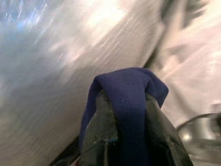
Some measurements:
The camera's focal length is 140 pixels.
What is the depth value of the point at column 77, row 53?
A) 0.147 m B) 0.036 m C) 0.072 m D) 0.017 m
A) 0.147 m
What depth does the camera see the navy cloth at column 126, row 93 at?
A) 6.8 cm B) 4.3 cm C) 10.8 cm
A) 6.8 cm
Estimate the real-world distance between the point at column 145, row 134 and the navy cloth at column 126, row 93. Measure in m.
0.020 m.
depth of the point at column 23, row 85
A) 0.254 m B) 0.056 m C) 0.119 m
C) 0.119 m
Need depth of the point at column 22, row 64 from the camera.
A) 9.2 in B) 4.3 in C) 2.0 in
B) 4.3 in
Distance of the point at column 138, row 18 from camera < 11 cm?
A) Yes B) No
B) No
